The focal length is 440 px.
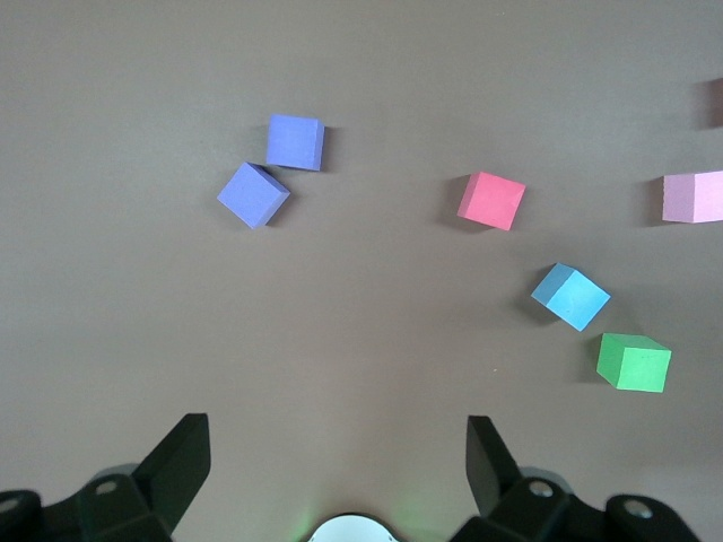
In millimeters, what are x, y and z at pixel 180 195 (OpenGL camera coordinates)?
(-261, 113, -616)

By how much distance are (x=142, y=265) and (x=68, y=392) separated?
246mm

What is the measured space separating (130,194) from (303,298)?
28.6 cm

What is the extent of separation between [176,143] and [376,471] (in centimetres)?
57.1

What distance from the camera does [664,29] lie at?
55.3cm

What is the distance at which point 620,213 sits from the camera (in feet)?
1.964

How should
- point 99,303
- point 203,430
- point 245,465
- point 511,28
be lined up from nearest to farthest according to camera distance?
point 203,430, point 511,28, point 99,303, point 245,465

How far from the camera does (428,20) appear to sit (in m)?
0.561

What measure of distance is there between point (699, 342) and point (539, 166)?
0.351m

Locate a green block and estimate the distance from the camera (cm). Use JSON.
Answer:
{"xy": [635, 363], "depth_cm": 57.1}

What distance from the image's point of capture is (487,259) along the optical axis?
617 mm

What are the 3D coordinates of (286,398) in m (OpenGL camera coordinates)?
(-0.120, -0.187, -0.668)

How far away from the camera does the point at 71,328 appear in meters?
0.661

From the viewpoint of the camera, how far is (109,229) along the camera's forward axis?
63.0cm

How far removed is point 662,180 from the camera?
0.588m

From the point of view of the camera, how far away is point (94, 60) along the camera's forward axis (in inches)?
23.11

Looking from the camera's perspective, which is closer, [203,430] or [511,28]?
[203,430]

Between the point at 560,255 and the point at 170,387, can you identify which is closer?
the point at 560,255
